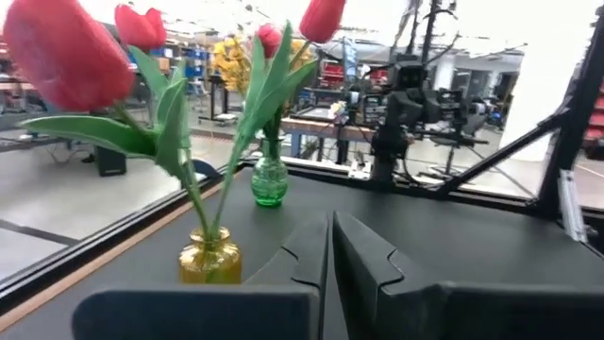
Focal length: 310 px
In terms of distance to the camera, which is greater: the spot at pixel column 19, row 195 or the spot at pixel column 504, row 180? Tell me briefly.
The spot at pixel column 504, row 180 is the farther one.

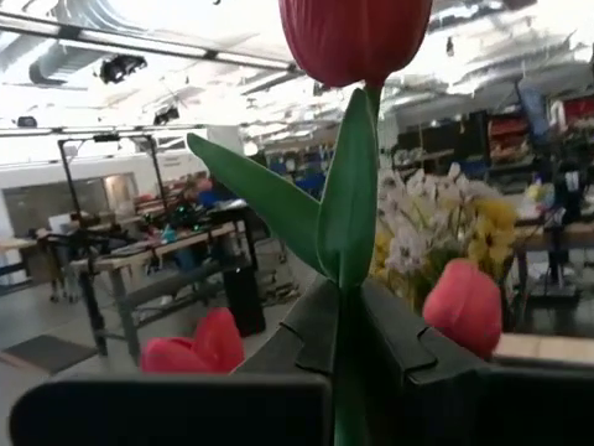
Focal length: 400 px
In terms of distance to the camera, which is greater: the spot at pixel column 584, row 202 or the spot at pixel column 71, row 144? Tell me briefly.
The spot at pixel column 71, row 144 is the farther one.

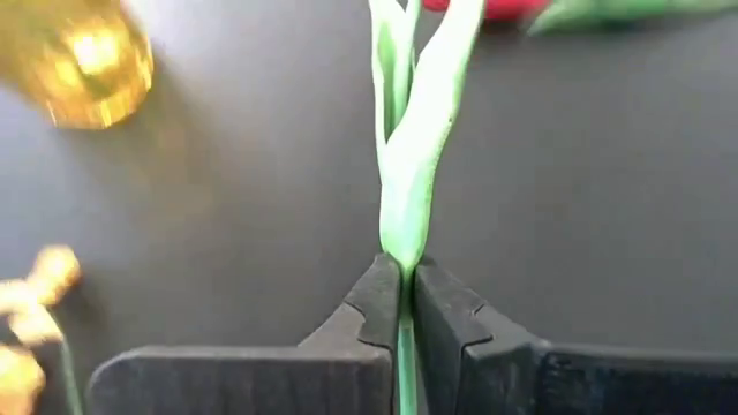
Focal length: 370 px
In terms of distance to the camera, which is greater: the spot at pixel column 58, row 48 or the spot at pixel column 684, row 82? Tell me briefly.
The spot at pixel column 684, row 82 is the farther one.

